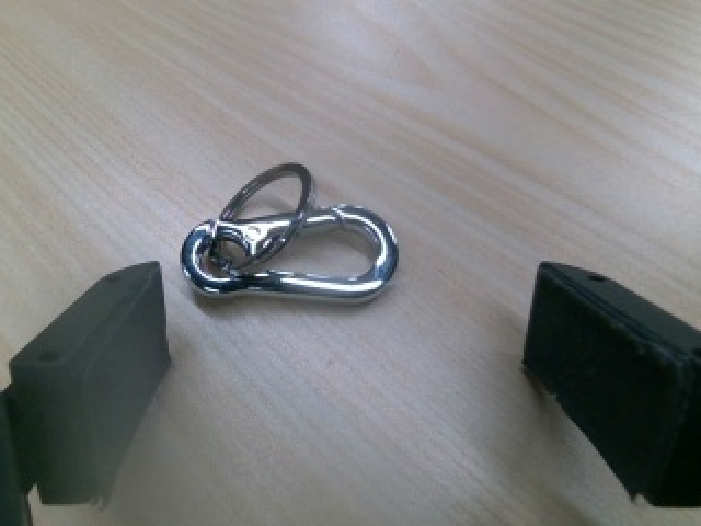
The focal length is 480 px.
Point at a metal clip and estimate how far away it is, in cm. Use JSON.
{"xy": [222, 277], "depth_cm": 10.9}
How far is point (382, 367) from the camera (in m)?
0.103
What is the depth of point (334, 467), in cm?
9.3
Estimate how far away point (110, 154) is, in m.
0.133
